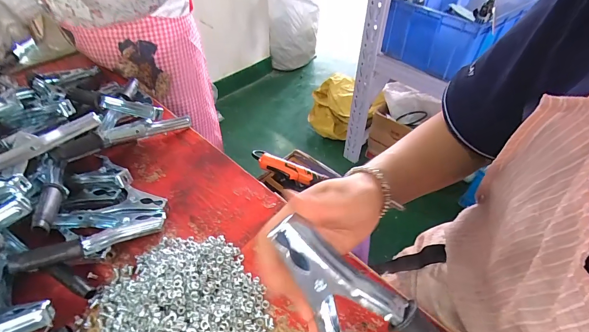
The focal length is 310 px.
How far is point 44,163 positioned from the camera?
1.254 ft

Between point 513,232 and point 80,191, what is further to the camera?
point 80,191

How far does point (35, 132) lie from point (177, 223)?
25.0cm

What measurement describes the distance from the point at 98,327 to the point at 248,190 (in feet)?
0.74

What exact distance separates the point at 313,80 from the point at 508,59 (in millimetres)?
2101

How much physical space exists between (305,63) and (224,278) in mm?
2385

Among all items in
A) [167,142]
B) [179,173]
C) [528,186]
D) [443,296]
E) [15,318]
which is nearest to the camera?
[528,186]

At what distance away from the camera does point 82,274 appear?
341mm

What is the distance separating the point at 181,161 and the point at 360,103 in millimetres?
1066

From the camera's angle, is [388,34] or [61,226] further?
[388,34]

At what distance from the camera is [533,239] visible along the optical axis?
202 millimetres

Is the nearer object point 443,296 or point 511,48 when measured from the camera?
point 511,48

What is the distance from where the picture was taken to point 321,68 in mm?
2530

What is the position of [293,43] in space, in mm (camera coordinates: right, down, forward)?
(-10, -902, 2298)

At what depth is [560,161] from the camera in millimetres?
197

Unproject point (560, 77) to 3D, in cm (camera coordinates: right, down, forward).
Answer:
(19.6, -6.5, 23.2)

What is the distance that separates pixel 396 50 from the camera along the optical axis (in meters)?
1.20

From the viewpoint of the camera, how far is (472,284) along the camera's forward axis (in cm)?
27.5

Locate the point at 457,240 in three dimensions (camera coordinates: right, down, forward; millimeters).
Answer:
(177, 81, 339)

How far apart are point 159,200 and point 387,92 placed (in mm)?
1351

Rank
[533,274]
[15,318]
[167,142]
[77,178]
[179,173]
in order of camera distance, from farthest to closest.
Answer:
[167,142]
[179,173]
[77,178]
[15,318]
[533,274]

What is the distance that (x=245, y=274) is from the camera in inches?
13.65

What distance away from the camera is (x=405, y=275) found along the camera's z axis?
42.3cm
